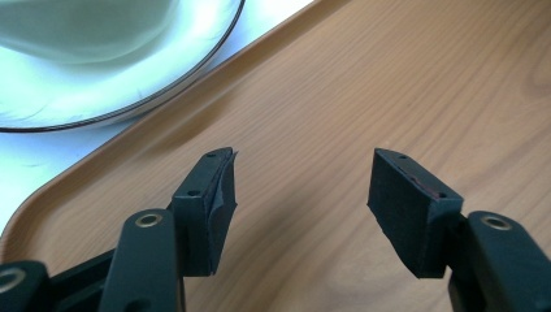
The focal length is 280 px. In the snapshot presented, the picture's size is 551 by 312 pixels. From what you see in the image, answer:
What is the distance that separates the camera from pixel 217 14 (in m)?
0.159

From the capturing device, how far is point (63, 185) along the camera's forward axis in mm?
129

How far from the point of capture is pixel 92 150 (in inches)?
5.68

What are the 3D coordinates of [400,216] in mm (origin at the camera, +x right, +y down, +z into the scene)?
(37, 18, 83)

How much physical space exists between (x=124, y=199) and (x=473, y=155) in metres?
0.181

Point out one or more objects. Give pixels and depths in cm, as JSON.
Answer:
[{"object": "plate", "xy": [98, 98], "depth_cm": 14.4}]

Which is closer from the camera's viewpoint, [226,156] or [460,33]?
[226,156]

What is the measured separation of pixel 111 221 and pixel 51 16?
0.287 ft

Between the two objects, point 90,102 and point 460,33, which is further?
point 460,33

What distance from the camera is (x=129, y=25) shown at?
125 mm

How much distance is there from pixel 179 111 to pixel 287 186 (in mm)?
69

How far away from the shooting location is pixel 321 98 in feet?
0.513

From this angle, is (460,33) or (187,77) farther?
(460,33)

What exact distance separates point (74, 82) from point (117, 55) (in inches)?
1.25

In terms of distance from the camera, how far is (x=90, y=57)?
13.1 centimetres

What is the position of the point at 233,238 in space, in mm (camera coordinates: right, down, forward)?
(-19, 39, 132)

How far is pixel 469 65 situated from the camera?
16.7cm

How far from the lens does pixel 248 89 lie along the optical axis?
0.514 feet
